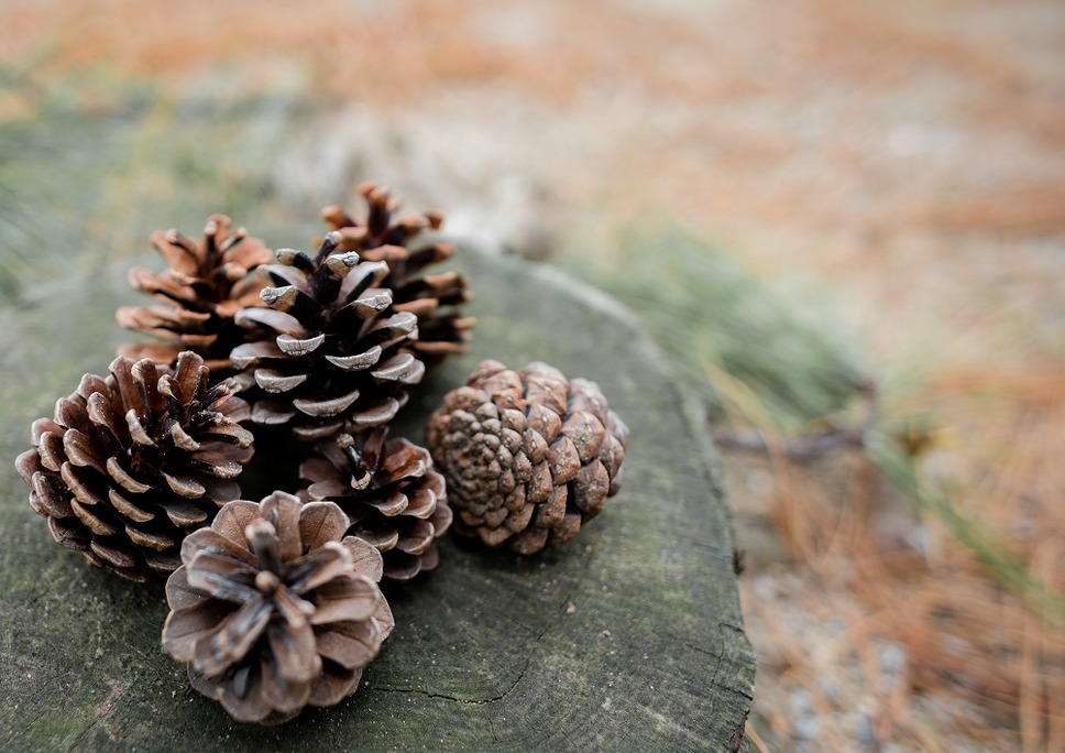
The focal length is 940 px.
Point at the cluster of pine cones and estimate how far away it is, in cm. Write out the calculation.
Pixel: (332, 422)
Edges: (46, 519), (588, 382)
Size in the image = √((588 − 46)² + (519 − 382)²) = 559 px
Physical size ≈ 13.9 cm
Depth = focal length × physical size ÷ size in the image = 940 × 13.9 ÷ 559 = 23.4 cm
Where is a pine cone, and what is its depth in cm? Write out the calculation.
Pixel: (136, 461)
Edges: (53, 532), (235, 384)
Size in the image = √((235 − 53)² + (532 − 384)²) = 235 px
Physical size ≈ 5.5 cm
Depth = focal length × physical size ÷ size in the image = 940 × 5.5 ÷ 235 = 22.0 cm
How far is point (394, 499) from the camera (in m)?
0.229
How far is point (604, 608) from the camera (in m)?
0.247
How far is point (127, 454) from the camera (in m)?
0.221
